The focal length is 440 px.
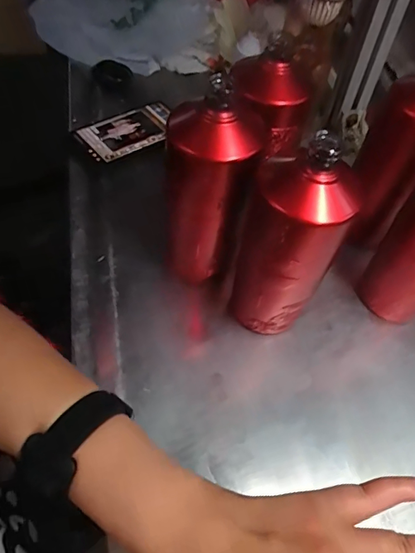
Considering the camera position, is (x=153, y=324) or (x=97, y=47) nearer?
(x=153, y=324)

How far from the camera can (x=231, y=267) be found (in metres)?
0.451

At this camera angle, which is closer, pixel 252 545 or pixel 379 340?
pixel 252 545

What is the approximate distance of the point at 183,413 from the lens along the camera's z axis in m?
0.403

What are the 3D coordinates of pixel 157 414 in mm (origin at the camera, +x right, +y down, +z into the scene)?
(-46, 124, 400)

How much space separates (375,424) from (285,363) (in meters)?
0.099

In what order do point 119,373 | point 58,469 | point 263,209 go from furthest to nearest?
1. point 119,373
2. point 263,209
3. point 58,469

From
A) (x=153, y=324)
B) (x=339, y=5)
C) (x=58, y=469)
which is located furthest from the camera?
(x=339, y=5)

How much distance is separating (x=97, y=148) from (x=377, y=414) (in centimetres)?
46.0

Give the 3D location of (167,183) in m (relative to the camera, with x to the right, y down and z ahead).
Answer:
(-0.044, -0.102, 0.487)

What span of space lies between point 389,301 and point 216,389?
7.99 inches

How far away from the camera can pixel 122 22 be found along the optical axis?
802mm

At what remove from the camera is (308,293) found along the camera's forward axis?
40.0cm

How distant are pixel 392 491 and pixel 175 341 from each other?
0.250m

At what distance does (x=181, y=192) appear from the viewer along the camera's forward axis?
481 millimetres

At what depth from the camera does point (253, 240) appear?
408 millimetres

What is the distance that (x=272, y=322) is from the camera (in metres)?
0.436

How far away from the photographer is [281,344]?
462mm

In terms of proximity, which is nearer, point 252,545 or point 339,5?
point 252,545

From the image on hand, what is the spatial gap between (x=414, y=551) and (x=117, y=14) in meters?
0.876

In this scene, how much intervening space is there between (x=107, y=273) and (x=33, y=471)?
255 millimetres

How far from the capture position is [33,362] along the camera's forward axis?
0.926 ft

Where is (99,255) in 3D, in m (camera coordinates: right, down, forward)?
(-0.122, -0.024, 0.501)
